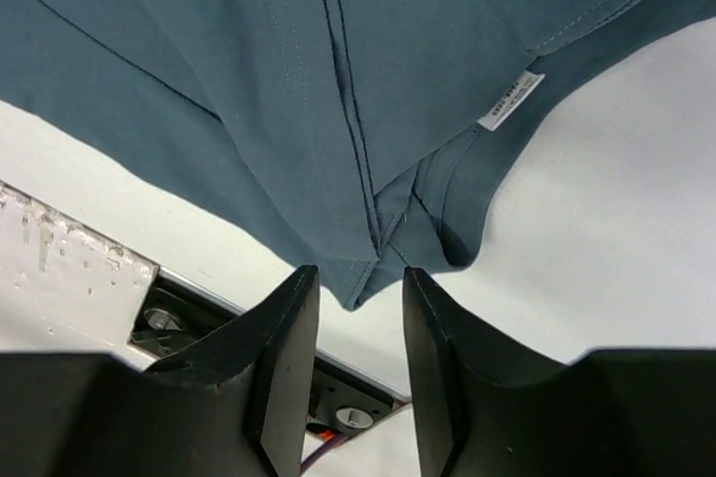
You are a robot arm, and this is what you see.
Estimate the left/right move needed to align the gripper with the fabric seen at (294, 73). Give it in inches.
1.1 inches to the left.
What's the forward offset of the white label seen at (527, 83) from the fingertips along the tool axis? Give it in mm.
71 millimetres.
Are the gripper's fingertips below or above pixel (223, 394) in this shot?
Above.
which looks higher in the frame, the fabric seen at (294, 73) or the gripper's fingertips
The fabric seen at (294, 73).
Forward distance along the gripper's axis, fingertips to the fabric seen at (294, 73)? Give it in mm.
92 millimetres.
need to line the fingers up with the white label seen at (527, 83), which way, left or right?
Right.
